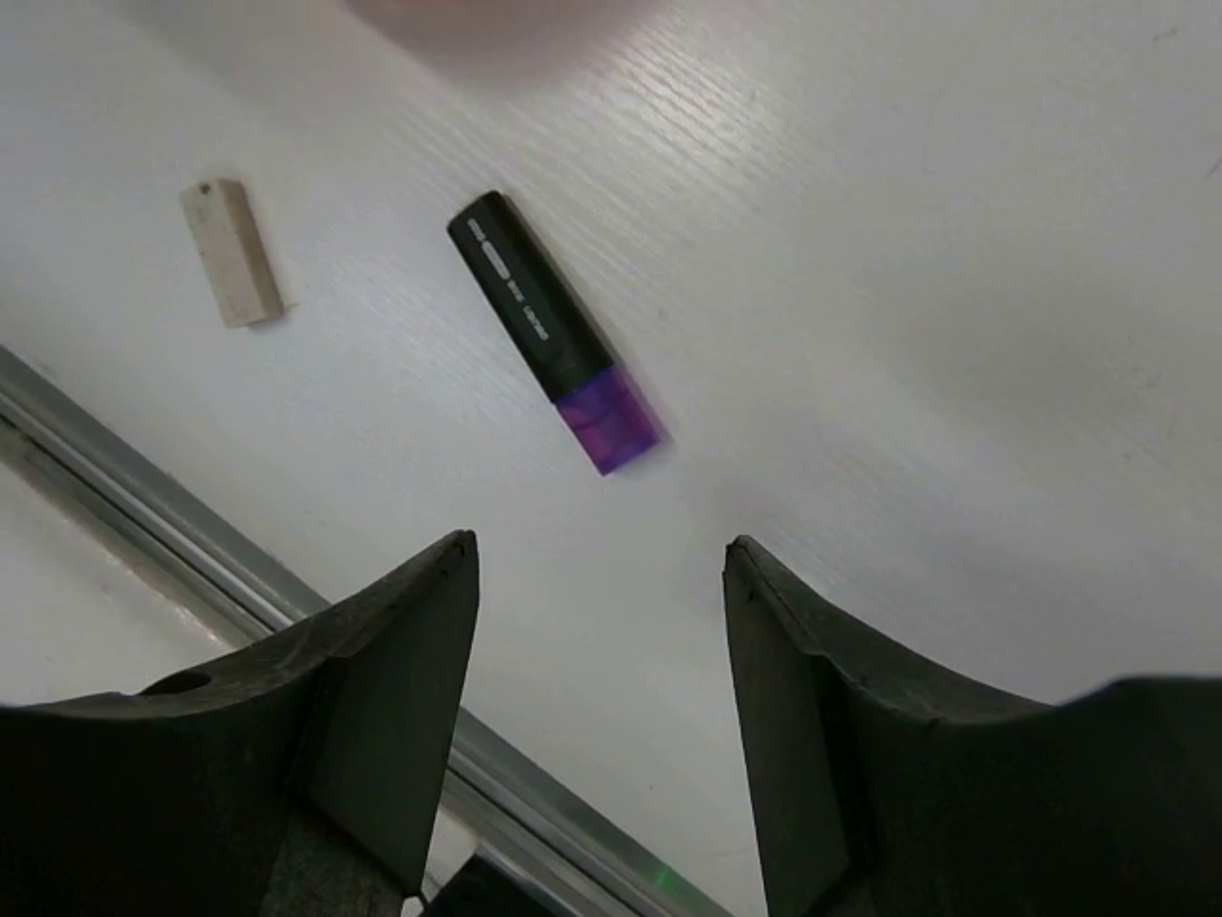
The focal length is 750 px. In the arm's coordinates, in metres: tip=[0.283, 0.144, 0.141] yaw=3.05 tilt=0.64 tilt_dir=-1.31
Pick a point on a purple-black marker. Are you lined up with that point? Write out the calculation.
Purple-black marker: at (566, 354)
Going straight down, the gripper lands at: (703, 414)
Offset right in the image ≈ -0.046 m
Offset up in the image ≈ 0.022 m
Image right, in the arm's axes = (cos(yaw), sin(yaw)) = (cos(3.05), sin(3.05)) = (-0.996, 0.091)
Image up, in the arm's axes = (-sin(yaw), cos(yaw)) = (-0.091, -0.996)
Move = offset right · image right + offset up · image up = -0.046 · (-0.996, 0.091) + 0.022 · (-0.091, -0.996) = (0.044, -0.026) m
New position = tip + move = (0.283, 0.144) + (0.044, -0.026) = (0.327, 0.118) m
Distance to move = √(0.044² + (-0.026)²) = 0.051 m
Lined up (within 0.02 m)? 0.051 ≥ 0.02, so no
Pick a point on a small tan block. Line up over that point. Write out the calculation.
Small tan block: at (226, 239)
Going straight down, the gripper lands at: (703, 414)
Offset right in the image ≈ -0.183 m
Offset up in the image ≈ 0.060 m
Image right, in the arm's axes = (cos(yaw), sin(yaw)) = (cos(3.05), sin(3.05)) = (-0.996, 0.091)
Image up, in the arm's axes = (-sin(yaw), cos(yaw)) = (-0.091, -0.996)
Move = offset right · image right + offset up · image up = -0.183 · (-0.996, 0.091) + 0.060 · (-0.091, -0.996) = (0.177, -0.076) m
New position = tip + move = (0.283, 0.144) + (0.177, -0.076) = (0.460, 0.068) m
Distance to move = √(0.177² + (-0.076)²) = 0.193 m
Lined up before the move (within 0.02 m)? 0.193 ≥ 0.02, so no
